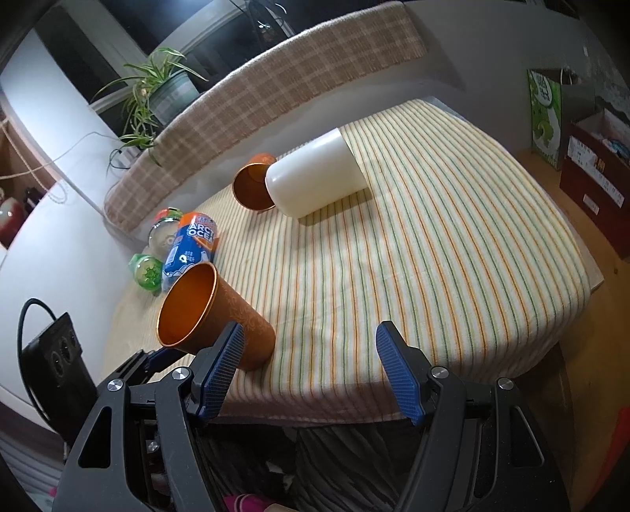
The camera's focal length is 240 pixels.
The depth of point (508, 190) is 0.16 meters.
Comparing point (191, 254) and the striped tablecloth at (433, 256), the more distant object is point (191, 254).
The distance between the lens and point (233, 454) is 0.28 meters.
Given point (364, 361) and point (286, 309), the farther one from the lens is point (286, 309).
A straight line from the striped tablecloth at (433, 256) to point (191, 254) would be 0.26 meters long.
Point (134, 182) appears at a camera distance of 0.48 meters.
